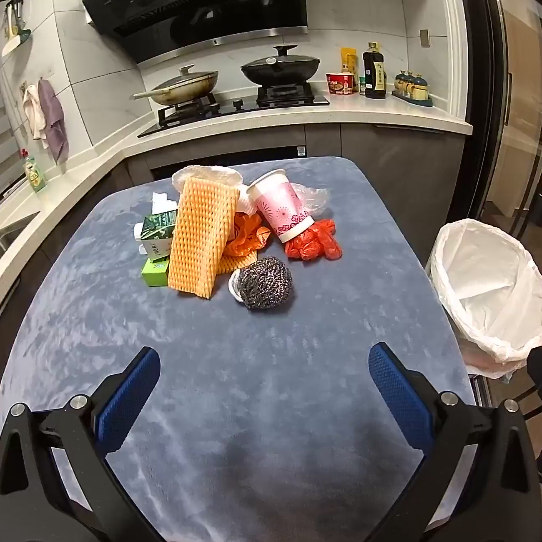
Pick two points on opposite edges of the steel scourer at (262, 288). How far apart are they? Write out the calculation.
Real size ≈ 5.2 cm
Edge pixels: (251, 263), (271, 308)
Apparent size = sqrt((271 - 251)^2 + (308 - 263)^2) = 49 px
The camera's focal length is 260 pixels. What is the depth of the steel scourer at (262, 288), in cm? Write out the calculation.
Depth = focal length * real size / apparent size = 260 * 5.2 / 49 = 27.6 cm
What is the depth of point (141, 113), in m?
1.073
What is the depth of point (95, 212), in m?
0.561
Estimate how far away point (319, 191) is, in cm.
34.8
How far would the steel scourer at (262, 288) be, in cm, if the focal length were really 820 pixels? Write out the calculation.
Depth = focal length * real size / apparent size = 820 * 5.2 / 49 = 87.0 cm
